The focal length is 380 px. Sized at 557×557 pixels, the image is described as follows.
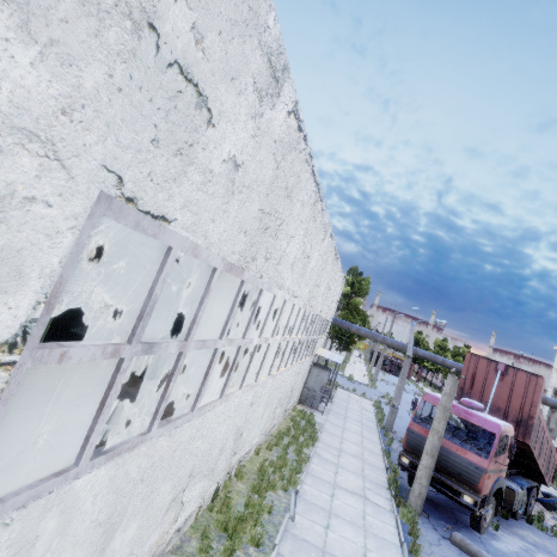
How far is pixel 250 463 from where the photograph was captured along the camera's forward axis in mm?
12670

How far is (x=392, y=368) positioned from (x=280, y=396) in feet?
228

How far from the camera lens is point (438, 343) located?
75312 mm

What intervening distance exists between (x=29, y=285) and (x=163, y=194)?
1351 mm

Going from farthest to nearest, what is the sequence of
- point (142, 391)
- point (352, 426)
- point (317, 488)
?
point (352, 426) → point (142, 391) → point (317, 488)

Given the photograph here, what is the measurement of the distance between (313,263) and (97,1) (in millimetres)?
10414

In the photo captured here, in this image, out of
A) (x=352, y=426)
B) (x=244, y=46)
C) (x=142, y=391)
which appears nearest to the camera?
(x=244, y=46)

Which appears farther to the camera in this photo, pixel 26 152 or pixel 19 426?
pixel 19 426

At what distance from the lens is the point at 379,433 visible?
2268 centimetres

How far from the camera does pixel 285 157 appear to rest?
20.2 ft

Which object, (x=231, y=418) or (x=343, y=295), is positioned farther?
(x=343, y=295)

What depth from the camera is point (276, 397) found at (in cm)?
1425

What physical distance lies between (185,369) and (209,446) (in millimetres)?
12993

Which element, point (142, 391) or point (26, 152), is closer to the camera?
point (26, 152)

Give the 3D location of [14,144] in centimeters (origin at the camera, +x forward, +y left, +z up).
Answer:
(206, 142, 74)

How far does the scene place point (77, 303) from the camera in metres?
15.9

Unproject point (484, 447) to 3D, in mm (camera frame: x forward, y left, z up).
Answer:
(13573, -7093, -5706)

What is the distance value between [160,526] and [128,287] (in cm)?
1094

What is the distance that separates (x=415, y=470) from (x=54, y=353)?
14.4 meters

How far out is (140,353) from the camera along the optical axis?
4.20m

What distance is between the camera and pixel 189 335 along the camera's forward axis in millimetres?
5243

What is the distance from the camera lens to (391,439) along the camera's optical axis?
20.5 m

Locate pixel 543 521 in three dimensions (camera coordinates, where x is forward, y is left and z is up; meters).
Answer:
(17.69, -11.69, -10.58)
